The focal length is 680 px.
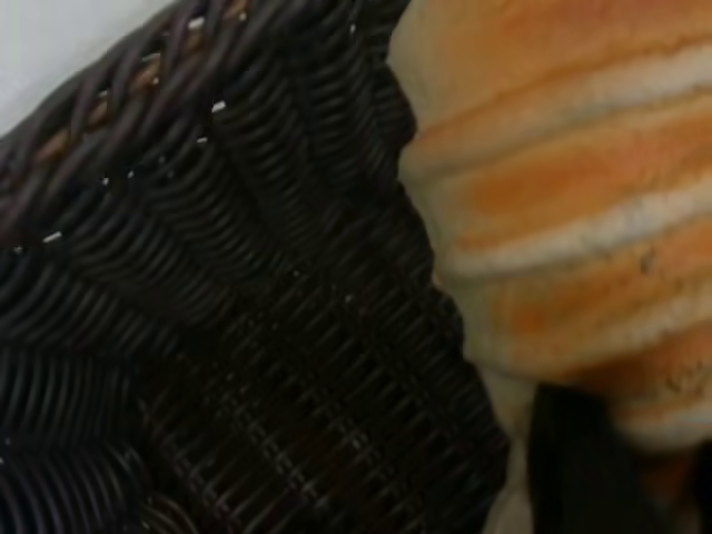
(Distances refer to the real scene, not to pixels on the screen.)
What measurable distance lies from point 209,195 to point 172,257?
0.02m

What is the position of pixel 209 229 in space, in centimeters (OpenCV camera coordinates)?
(-5.2, -1.6, 23.3)

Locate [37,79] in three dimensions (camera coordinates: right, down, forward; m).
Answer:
(-0.116, -0.069, 0.244)

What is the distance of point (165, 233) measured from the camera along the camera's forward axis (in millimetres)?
228

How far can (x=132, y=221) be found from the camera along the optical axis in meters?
0.22

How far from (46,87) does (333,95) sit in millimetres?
102

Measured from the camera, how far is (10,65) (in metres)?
0.24

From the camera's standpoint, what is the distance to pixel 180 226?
23.0 cm

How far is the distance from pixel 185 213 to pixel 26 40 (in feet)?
0.29

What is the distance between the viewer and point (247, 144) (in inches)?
9.17

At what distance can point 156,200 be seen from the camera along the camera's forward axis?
22.7 centimetres

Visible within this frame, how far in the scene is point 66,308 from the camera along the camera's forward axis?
0.22m

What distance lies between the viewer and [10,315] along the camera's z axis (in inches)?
8.21
